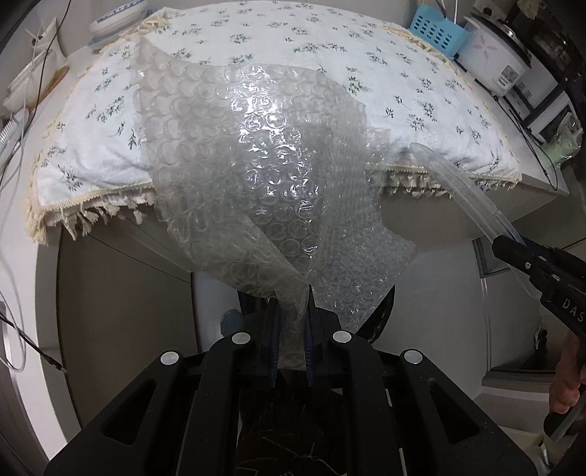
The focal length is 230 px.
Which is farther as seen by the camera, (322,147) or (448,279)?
(448,279)

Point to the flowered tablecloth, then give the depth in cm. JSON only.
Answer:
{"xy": [367, 69], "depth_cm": 26.5}

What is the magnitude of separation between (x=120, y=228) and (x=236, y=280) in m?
0.386

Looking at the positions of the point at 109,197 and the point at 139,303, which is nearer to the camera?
the point at 109,197

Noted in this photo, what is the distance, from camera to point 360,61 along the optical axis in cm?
27.1

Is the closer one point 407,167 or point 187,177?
point 187,177

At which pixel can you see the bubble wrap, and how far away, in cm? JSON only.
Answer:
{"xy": [254, 174], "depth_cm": 15.1}

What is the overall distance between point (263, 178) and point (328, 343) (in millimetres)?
113

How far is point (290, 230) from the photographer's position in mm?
149

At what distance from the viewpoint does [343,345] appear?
72mm

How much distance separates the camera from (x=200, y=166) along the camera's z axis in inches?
5.83

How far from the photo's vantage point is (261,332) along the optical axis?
0.085 m

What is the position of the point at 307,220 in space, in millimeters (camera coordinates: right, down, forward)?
(9, -12, 150)

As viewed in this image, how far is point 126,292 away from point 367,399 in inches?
18.79

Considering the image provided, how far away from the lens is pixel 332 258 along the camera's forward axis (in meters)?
0.153

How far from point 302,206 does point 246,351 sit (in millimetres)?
102

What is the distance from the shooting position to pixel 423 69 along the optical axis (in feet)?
1.030

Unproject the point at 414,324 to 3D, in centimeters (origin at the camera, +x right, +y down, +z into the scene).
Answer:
(62.9, 44.4, 101.3)

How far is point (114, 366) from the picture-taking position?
10.18 inches
